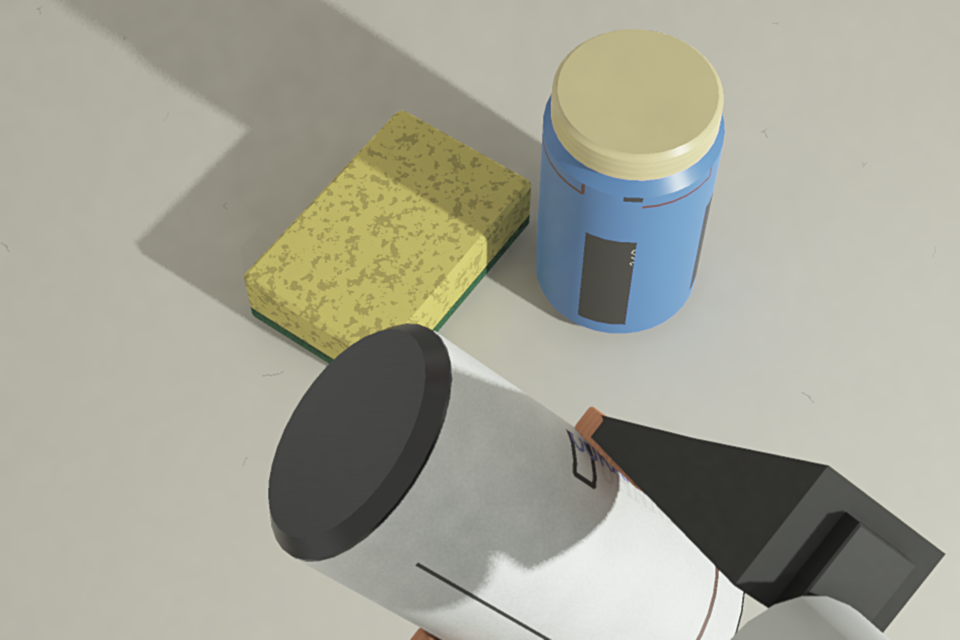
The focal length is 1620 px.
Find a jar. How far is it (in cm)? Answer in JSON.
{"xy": [627, 179], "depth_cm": 59.3}
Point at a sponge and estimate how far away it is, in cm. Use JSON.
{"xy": [389, 240], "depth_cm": 67.5}
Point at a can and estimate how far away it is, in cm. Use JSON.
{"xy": [478, 507], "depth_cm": 38.6}
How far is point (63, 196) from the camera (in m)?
0.724
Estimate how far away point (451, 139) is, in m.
0.703
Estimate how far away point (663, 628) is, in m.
0.422
